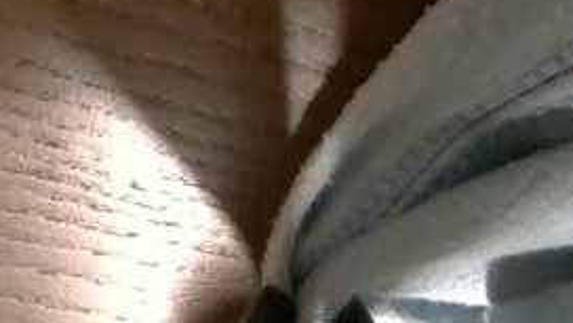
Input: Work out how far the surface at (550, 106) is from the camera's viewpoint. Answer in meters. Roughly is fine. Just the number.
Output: 0.07
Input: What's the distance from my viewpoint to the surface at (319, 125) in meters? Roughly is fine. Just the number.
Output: 0.08
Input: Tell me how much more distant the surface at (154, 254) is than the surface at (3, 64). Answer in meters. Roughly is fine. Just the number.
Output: 0.02
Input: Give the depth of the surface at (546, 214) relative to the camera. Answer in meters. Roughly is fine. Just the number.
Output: 0.08
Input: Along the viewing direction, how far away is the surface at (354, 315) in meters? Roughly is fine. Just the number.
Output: 0.08
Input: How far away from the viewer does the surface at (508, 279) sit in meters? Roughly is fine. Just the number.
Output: 0.09
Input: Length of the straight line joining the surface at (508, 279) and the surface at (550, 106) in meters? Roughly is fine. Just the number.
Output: 0.03
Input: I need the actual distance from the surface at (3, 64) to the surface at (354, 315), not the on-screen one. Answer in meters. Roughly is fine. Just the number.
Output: 0.05
